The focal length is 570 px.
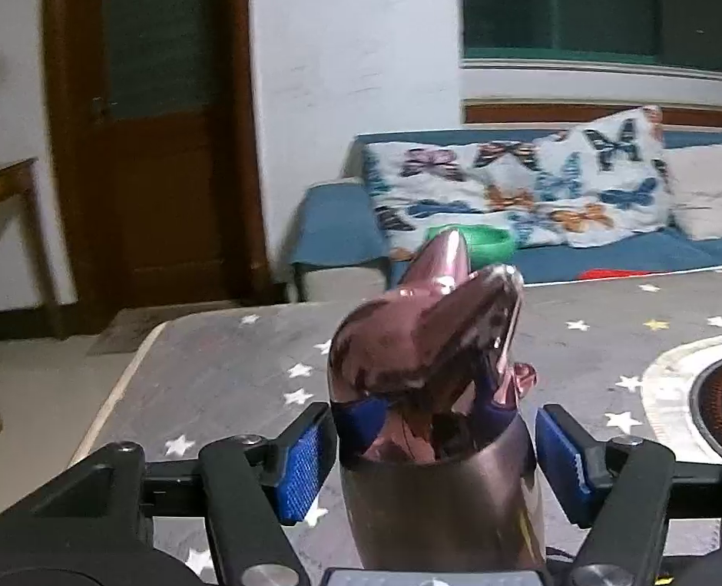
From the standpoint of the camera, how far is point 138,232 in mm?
2555

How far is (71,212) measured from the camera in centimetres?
224.1

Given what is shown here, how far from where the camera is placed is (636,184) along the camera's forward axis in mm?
2003

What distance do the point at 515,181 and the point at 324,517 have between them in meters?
1.850

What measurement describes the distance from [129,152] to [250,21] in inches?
33.35

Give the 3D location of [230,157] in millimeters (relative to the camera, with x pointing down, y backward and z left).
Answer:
(-598, -2462, 591)

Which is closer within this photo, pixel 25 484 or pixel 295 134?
pixel 25 484

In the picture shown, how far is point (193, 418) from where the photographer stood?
0.461 meters

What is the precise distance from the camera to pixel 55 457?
1577 millimetres

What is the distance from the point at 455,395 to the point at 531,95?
112.80 inches

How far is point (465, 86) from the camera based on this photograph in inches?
103.87

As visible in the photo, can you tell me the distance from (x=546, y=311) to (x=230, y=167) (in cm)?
210.8

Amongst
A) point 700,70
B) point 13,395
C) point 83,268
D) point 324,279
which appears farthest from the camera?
point 700,70

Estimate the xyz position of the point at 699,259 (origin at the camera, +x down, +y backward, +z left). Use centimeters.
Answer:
(-11.3, -174.1, -117.3)

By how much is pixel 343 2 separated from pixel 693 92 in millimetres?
2057

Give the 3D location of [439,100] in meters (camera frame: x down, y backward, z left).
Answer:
(-0.773, -2.198, -0.306)

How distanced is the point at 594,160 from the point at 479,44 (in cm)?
113.3

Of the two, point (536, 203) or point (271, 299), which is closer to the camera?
point (536, 203)

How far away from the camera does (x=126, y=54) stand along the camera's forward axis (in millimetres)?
2284

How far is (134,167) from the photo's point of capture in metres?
2.455

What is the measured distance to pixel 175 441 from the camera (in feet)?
1.410

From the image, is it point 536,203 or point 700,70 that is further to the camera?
point 700,70

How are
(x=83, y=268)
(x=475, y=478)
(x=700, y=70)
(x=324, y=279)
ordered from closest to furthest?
(x=475, y=478)
(x=324, y=279)
(x=83, y=268)
(x=700, y=70)
